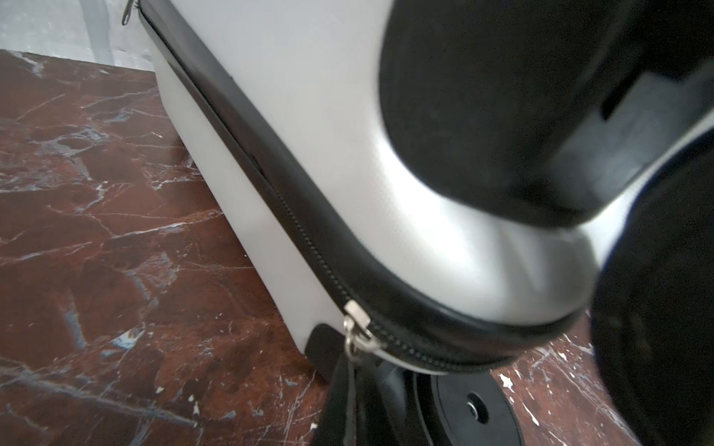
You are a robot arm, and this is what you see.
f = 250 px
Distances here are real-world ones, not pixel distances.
How far from the spot at pixel (343, 177) is the spot at pixel (554, 422)? Answer: Just about 24 centimeters.
Compare the depth of the spot at pixel (322, 55) and the spot at pixel (110, 301); which is closer to the camera? Answer: The spot at pixel (322, 55) sits closer.
What's the range from the camera to the spot at pixel (554, 422)? Answer: Approximately 18 centimeters.
